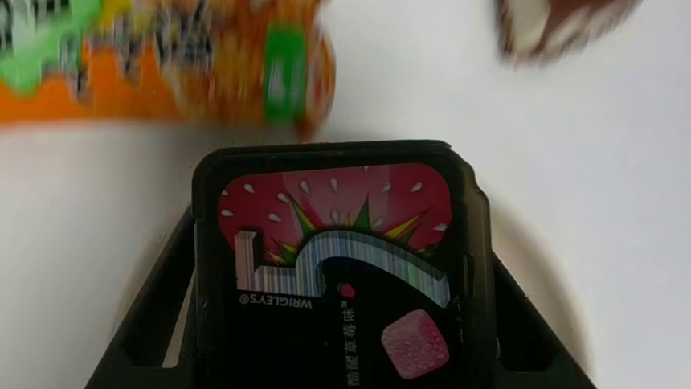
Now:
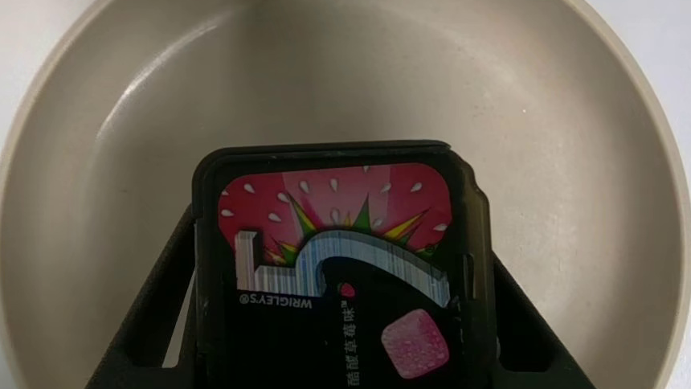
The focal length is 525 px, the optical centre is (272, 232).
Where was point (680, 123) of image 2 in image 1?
[588, 295]
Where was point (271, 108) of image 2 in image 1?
hidden
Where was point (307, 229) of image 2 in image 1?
moved
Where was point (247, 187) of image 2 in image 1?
moved
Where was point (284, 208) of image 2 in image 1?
moved
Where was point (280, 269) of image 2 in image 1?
moved
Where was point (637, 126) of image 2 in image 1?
[553, 302]
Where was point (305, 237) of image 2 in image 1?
moved
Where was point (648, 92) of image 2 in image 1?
[558, 282]
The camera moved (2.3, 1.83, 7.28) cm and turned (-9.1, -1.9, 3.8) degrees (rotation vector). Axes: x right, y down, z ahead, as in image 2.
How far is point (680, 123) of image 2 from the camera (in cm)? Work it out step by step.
In image 1: (588, 295)
Lens distortion: small
Without the rotation = (588, 295) rotated by (9.1, 1.9, -3.8) degrees = (612, 190)
Shift in x = 612 - 680 = -68 px
Pixels from centre = 612 - 272 = 340 px
Depth = (focal length * move right - pixels from centre * move ahead) / shift = (525 * 2.3 - 340 * 7.28) / (-68) = (1207.5 - 2475.2) / (-68) = -1267.7 / (-68) = 18.6 cm
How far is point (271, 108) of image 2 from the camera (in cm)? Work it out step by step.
In image 1: hidden, so can't triangulate
Depth by eye: about 18.4 cm
